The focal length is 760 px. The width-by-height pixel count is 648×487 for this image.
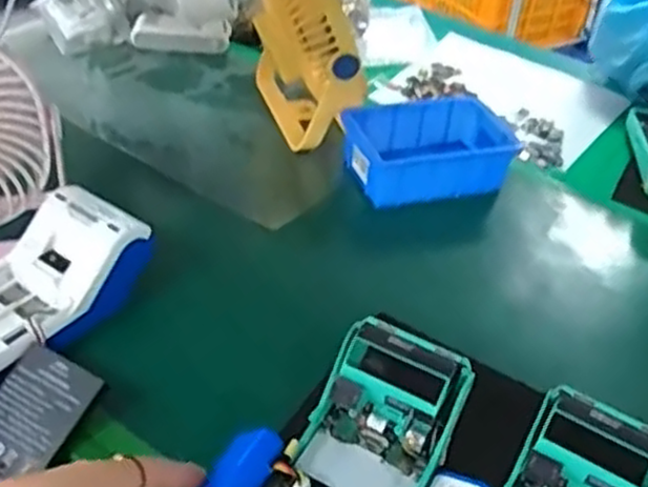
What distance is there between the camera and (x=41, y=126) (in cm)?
55.2

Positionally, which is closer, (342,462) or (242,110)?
(342,462)

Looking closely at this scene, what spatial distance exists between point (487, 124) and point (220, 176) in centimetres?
26.9

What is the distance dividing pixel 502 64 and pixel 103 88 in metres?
0.498

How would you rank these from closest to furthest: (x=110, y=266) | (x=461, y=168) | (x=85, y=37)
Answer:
(x=110, y=266) → (x=461, y=168) → (x=85, y=37)

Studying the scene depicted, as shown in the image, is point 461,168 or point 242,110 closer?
point 461,168

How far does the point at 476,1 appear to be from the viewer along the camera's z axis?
2252 mm

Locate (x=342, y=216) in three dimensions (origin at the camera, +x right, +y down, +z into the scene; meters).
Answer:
(0.017, -0.025, 0.695)

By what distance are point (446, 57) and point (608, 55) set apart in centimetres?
20.6

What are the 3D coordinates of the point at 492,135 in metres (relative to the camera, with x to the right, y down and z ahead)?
(0.159, -0.102, 0.708)

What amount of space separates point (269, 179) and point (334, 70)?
0.139 meters

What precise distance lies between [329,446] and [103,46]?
0.609 metres

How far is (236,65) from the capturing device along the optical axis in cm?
88.7

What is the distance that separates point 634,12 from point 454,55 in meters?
0.238

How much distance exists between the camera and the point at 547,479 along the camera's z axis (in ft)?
1.351

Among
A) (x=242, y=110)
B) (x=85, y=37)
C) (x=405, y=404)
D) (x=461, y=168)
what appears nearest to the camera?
(x=405, y=404)

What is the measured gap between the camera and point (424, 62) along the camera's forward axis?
36.94 inches

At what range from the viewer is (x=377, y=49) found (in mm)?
993

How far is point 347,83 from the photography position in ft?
2.295

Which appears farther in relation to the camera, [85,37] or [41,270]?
[85,37]

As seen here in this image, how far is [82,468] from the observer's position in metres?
0.360

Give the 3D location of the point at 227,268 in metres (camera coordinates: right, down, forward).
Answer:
(-0.088, 0.023, 0.691)

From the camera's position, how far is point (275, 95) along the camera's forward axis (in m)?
0.810
